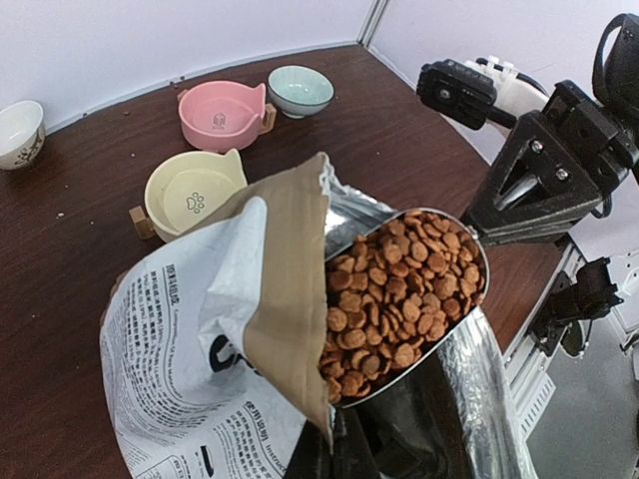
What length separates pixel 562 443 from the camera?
1.322 feet

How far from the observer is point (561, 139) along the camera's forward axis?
6.05 inches

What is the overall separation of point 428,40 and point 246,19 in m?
0.424

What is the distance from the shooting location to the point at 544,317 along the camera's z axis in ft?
1.618

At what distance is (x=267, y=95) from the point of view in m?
0.521

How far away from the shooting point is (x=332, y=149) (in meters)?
0.539

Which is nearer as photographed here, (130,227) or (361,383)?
(361,383)

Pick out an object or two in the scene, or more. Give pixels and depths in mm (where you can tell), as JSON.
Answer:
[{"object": "pet food", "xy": [399, 294], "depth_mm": 128}, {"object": "cream bowl", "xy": [195, 190], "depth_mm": 402}, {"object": "pink bowl", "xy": [222, 112], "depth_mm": 475}, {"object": "white bowl", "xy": [18, 130]}, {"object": "pale green bowl", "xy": [300, 88], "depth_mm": 540}, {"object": "silver scoop", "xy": [471, 251], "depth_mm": 147}]

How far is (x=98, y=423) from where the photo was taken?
27.0 centimetres

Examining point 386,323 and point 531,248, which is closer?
point 386,323

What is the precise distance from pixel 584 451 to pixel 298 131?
2.524 feet

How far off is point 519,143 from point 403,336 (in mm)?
124

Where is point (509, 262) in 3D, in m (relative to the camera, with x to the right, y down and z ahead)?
(0.325, 0.024, 0.543)

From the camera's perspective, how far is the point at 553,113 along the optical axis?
157 millimetres

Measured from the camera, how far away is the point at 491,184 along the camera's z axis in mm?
156

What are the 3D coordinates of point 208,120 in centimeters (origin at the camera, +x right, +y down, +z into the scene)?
(-18.2, -19.5, 46.2)

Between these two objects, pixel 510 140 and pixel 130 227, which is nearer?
pixel 510 140

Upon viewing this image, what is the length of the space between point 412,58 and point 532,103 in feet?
2.201
